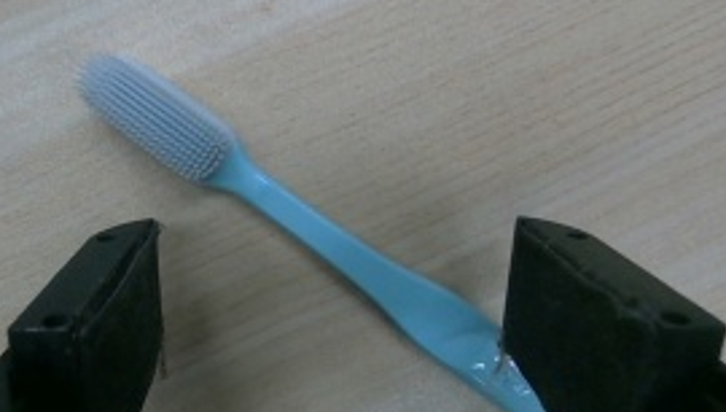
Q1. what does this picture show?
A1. A blue toothbrush on a pale wood-grain surface, seen between two black gripper fingers.

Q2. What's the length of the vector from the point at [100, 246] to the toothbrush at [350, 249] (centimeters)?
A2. Close to 5 centimetres.

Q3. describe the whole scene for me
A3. A light blue toothbrush with a paler, greyish-blue bristle head lies diagonally on a light wood-grain surface. Two black gripper fingers come in from the lower left and lower right, and the right one overlaps the view of the handle's end.

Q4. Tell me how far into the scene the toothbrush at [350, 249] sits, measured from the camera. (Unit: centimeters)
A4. 11 centimetres from the camera.

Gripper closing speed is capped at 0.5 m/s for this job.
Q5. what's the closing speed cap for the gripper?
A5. The gripper closing speed is capped at 0.5 m/s.

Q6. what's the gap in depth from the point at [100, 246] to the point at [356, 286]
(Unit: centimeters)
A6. The point at [356, 286] sits 3 centimetres further back.

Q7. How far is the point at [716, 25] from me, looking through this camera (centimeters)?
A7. Maybe 13 centimetres.

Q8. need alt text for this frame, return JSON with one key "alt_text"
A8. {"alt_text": "Light blue toothbrush lying diagonally on a pale wood-grain surface with black gripper fingers in the lower corners"}

